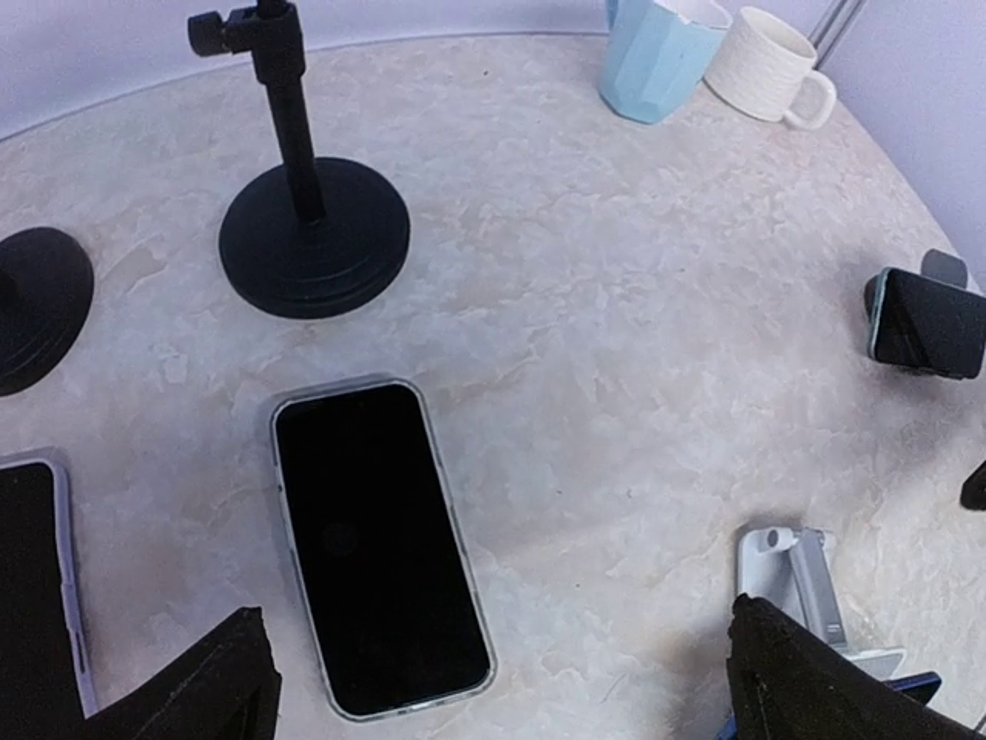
to reach the black round-based phone stand at (46,270) do the jaws go right? Answer yes or no. No.
Would the gripper still be short of the black round-based phone stand at (46,270) after advancing 100 millimeters in the direction it points? Answer yes or no. Yes.
What vertical jog, in the gripper frame, puts the fingertips in line with the black round-based phone stand at (46,270) in millimetres? Up: 34 millimeters.
